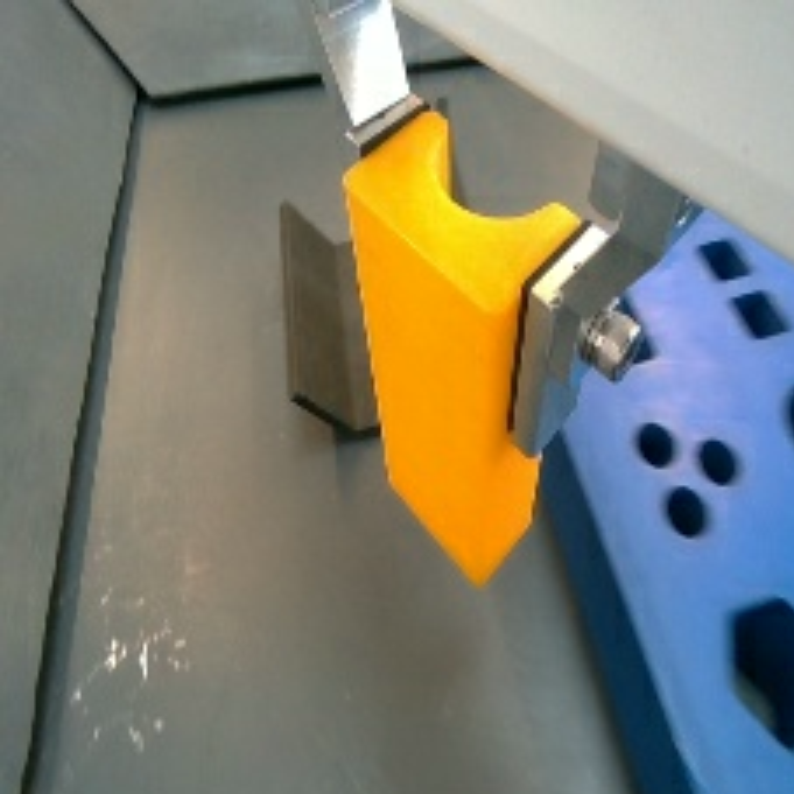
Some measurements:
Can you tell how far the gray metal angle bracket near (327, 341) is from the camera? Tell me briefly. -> The gray metal angle bracket near (327, 341) sits about 30.7 cm away.
